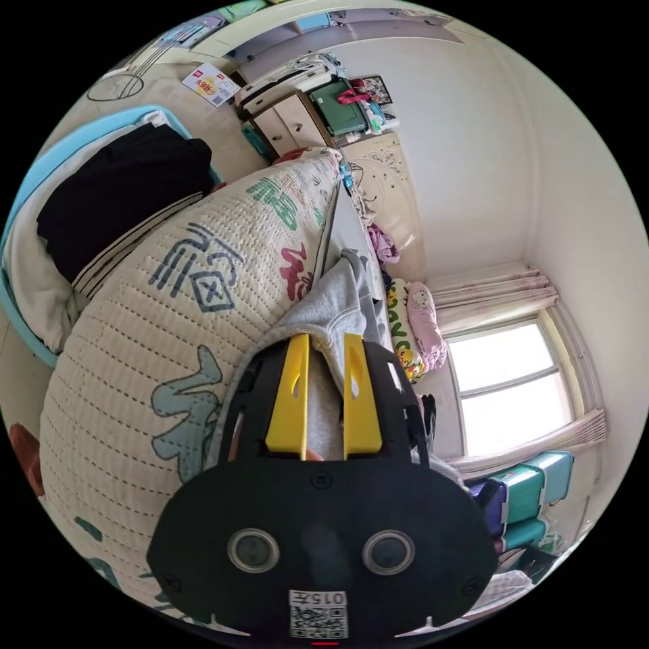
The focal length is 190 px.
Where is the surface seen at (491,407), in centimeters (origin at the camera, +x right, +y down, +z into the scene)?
(179.2, 85.4, 150.4)

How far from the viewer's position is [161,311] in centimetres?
8.6

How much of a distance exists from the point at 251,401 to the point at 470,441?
2330mm

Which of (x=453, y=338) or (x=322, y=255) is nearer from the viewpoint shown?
(x=322, y=255)

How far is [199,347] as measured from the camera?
100 millimetres

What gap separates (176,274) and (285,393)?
0.107m

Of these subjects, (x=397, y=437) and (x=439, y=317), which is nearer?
(x=397, y=437)

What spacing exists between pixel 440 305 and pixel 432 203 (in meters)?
1.240

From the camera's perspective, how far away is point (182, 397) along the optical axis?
0.081 meters

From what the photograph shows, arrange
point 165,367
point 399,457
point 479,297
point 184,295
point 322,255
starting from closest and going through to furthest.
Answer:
point 399,457
point 165,367
point 184,295
point 322,255
point 479,297

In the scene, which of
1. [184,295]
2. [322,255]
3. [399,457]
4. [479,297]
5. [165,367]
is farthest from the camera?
[479,297]

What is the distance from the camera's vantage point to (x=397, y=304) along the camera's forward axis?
5.672 feet

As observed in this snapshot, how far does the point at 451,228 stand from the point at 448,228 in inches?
1.89

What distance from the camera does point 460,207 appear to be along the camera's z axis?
1598 mm

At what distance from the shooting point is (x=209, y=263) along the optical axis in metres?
0.121

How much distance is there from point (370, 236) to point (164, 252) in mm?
1937

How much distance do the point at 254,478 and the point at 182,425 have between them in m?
0.063

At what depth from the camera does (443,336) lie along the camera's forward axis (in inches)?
86.51

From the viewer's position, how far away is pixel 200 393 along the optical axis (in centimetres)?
9.1

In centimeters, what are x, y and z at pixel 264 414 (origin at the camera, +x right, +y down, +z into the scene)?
(-2.5, 3.4, 7.0)

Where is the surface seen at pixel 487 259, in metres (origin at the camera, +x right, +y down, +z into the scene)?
(2.278, -0.993, 2.007)

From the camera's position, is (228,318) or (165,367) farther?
(228,318)

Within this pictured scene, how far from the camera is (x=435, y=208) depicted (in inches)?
66.97
